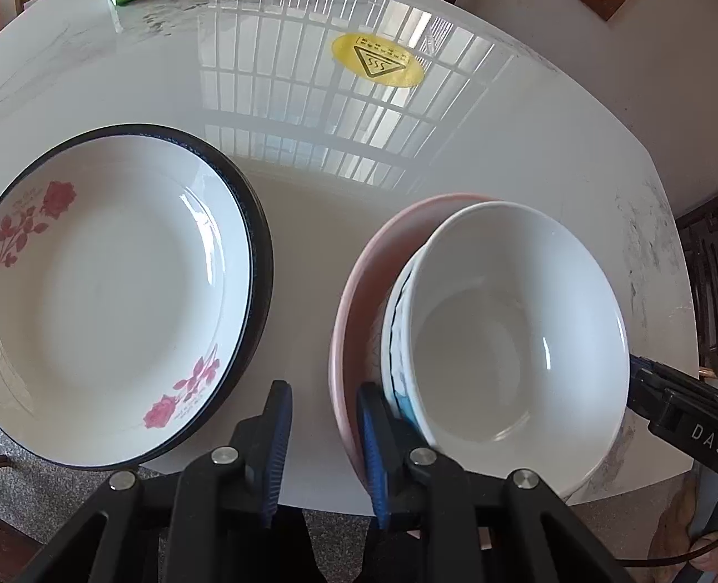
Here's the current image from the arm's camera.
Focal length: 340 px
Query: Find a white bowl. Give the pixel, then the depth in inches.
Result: (518, 337), 6.5 inches
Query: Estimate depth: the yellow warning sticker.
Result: approximately 11.2 inches
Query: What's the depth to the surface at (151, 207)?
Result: approximately 6.2 inches
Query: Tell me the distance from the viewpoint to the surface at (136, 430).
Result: approximately 4.5 inches
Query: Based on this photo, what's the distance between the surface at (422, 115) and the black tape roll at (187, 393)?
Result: I can't find the black tape roll in this picture.
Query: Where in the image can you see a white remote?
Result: I don't see the white remote anywhere in the frame.
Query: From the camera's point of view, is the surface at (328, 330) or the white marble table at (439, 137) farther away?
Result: the white marble table at (439, 137)
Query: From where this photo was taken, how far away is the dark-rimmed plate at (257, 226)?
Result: approximately 6.3 inches
